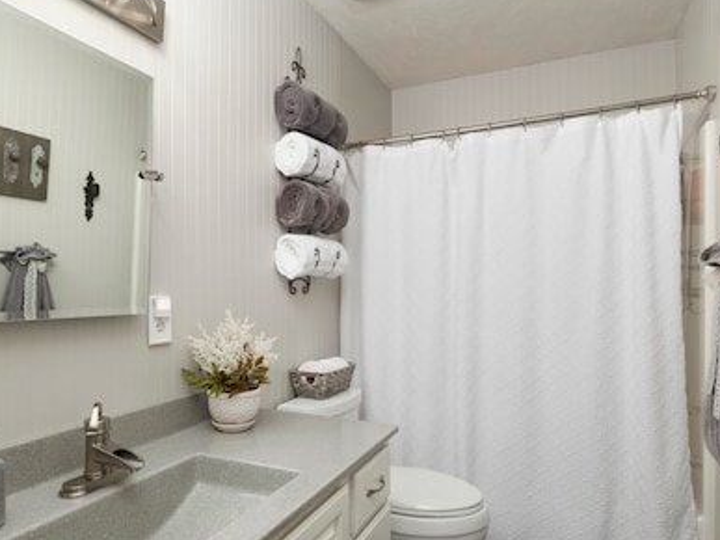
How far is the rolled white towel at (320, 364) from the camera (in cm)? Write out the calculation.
Endpoints: (297, 369), (349, 361)
Actual span ≈ 21.6 cm
Span in the image = √((349 - 297)² + (369 - 361)²) = 53 px
Focal length ≈ 500 px
Depth = focal length · actual span / span in the image = 500 · 21.6 / 53 = 203.8 cm
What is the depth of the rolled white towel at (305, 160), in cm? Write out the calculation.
Endpoints: (273, 152), (346, 164)
Actual span ≈ 28.5 cm
Span in the image = √((346 - 273)² + (164 - 152)²) = 74 px
Depth = focal length · actual span / span in the image = 500 · 28.5 / 74 = 192.6 cm
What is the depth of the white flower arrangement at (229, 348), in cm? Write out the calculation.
Endpoints: (188, 353), (277, 353)
Actual span ≈ 26.2 cm
Span in the image = 277 - 188 = 89 px
Depth = focal length · actual span / span in the image = 500 · 26.2 / 89 = 147.2 cm
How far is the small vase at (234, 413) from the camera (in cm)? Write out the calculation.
Endpoints: (207, 408), (260, 408)
Actual span ≈ 15.1 cm
Span in the image = 260 - 207 = 53 px
Depth = focal length · actual span / span in the image = 500 · 15.1 / 53 = 142.5 cm
